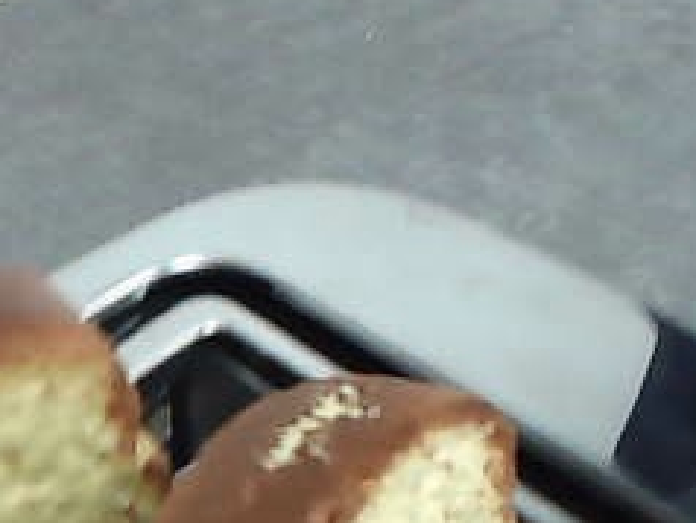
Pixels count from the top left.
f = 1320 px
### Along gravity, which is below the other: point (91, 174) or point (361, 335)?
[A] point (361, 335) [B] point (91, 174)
B

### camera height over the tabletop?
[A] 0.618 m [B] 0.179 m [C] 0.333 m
C

